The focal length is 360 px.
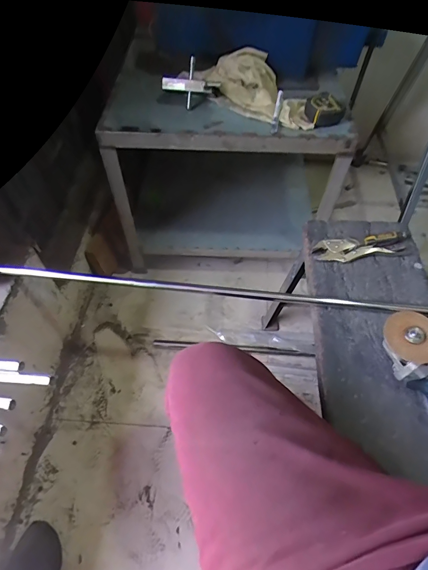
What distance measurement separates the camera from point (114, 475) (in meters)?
0.904

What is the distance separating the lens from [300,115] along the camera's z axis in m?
0.857

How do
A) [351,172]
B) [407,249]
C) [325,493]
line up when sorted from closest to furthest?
[325,493]
[407,249]
[351,172]

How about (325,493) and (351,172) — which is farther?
(351,172)

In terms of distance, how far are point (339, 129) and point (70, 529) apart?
3.608 feet

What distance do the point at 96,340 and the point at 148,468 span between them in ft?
1.341

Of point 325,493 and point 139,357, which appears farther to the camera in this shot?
point 139,357

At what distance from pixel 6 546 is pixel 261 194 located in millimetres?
1094

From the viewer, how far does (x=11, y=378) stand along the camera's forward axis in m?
0.604

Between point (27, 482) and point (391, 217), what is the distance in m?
1.463

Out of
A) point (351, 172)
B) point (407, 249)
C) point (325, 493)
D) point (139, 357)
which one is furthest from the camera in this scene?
point (351, 172)

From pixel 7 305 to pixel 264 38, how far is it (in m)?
0.965

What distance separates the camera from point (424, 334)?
0.577m

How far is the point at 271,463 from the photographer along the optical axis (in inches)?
15.99

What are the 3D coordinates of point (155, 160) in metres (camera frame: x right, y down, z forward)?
(-0.196, -0.416, 1.200)

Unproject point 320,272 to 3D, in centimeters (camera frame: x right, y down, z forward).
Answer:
(22.8, -2.6, 77.3)

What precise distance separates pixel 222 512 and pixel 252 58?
915 millimetres

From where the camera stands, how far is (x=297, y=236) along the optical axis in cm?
111.9

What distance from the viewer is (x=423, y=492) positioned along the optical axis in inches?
16.65

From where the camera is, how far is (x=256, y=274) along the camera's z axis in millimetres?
1272

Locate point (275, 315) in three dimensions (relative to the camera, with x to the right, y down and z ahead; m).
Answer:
(0.195, 0.096, 1.136)

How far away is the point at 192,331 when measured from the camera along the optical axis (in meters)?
1.126

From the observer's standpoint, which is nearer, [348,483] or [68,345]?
[348,483]
